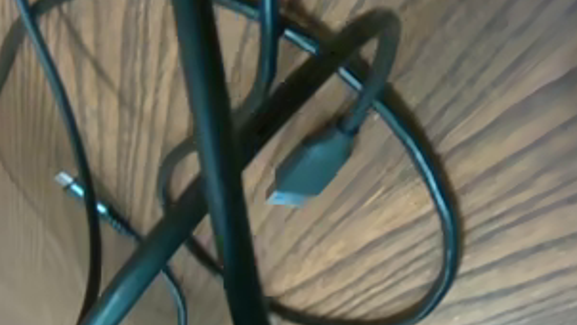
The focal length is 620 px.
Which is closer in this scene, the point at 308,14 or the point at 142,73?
the point at 308,14

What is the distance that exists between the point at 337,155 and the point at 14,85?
0.171 m

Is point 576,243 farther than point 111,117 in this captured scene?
No

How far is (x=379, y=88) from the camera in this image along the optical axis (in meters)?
0.155

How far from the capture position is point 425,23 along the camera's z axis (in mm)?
142

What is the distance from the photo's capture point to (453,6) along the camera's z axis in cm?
13.6

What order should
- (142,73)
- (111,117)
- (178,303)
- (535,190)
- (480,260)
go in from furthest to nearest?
(178,303) > (111,117) > (142,73) > (480,260) > (535,190)

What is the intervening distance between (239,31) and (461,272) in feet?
0.315

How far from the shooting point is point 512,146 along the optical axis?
0.149m

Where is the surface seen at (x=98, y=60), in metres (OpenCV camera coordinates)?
(-0.069, -0.037, 0.223)

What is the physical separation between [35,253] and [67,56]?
24.4cm

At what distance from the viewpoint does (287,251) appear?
234 mm

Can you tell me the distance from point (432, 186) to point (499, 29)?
0.048 meters

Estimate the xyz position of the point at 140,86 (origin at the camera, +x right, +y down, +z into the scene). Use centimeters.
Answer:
(-5.3, -2.6, 21.9)

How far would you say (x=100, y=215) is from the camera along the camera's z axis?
1.009ft

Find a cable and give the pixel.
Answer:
[224,289]

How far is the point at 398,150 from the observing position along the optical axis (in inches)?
6.71

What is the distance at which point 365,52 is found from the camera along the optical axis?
15.4 cm
